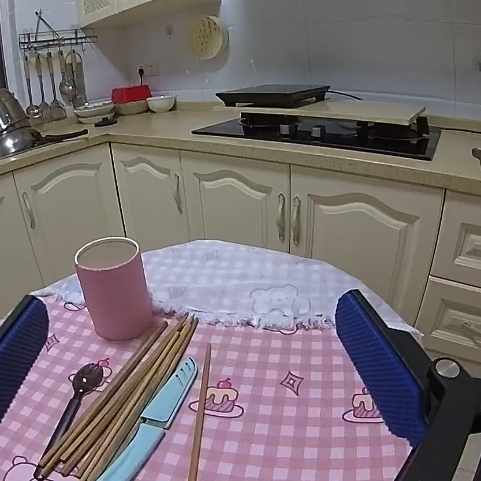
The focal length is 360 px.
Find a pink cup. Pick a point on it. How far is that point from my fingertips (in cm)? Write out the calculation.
Where the fingertips would meet: at (196, 292), depth ≈ 12.9 cm
Pink cup: at (102, 288), depth ≈ 38.9 cm
Forward = object depth − fingertip depth = 38.9 − 12.9 = 26.0 cm
Right of the fingertips ≈ -10.6 cm
Down from the fingertips ≈ 7.1 cm
Distance = √(forward² + right² + down²) = √(26.0² + (-10.6)² + 7.1²) = 29.0 cm
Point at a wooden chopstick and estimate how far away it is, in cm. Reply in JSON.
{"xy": [160, 327], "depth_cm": 42.8}
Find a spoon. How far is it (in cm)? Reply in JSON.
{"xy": [89, 377], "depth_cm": 35.6}
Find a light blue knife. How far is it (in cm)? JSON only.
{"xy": [160, 413], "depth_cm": 30.0}
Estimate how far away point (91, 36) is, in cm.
185.0
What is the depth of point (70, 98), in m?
1.827
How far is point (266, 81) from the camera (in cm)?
148.9
